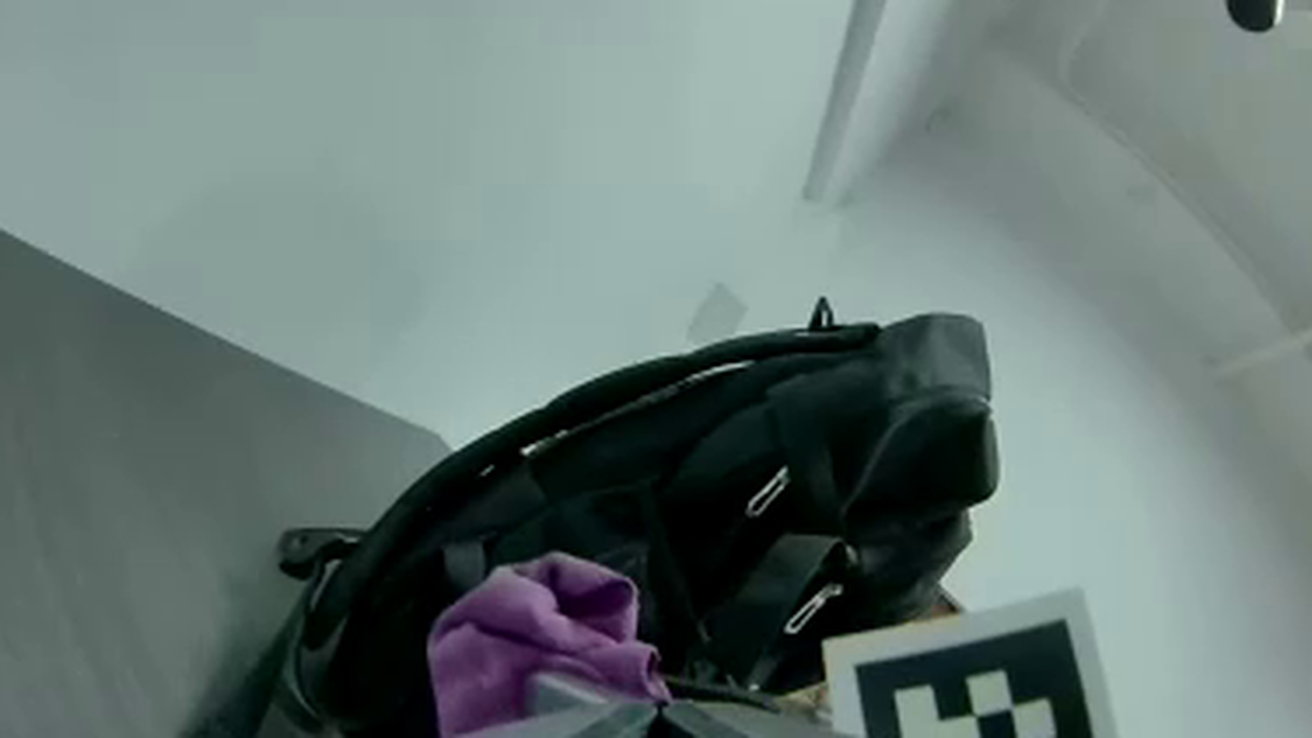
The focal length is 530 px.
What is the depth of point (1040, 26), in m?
1.381
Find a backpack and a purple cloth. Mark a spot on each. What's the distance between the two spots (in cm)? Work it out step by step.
Backpack: at (785, 487), depth ~ 28.0 cm
Purple cloth: at (561, 617), depth ~ 20.1 cm
Difference across the image ~ 11.6 cm
Depth difference = 28.0 - 20.1 = 7.9 cm
Total distance = sqrt(difference across the image**2 + depth difference**2) = sqrt(11.6**2 + 7.9**2) = 14.0 cm
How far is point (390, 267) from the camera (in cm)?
64.7
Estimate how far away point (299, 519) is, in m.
0.385
